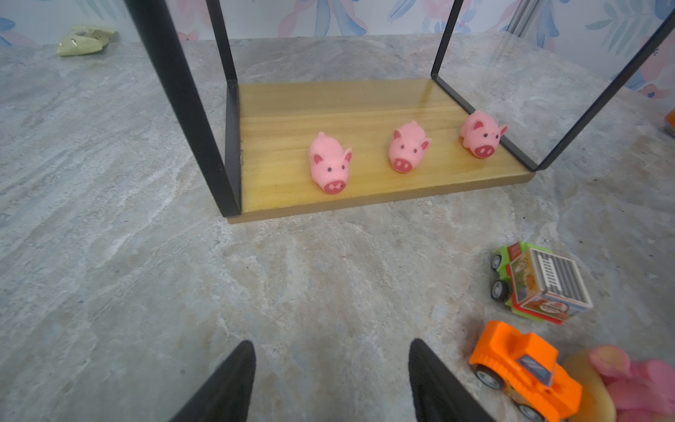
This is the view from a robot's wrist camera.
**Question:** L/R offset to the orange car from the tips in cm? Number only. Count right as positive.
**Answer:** +9.2

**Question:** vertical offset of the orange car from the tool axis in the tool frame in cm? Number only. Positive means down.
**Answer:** +2.8

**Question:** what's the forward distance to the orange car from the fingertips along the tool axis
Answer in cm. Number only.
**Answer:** 1.3

